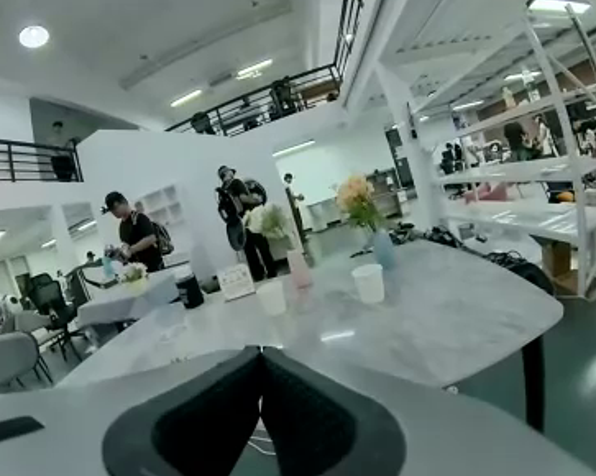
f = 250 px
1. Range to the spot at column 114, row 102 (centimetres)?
around 490.4 cm
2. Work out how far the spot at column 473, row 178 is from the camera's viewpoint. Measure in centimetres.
around 217.0 cm
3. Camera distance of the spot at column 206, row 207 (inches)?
around 155.8 in
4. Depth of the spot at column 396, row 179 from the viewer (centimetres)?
around 570.2 cm
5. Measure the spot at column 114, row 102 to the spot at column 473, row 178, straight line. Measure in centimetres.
around 761.3 cm
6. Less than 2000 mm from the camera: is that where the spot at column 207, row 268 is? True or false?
false
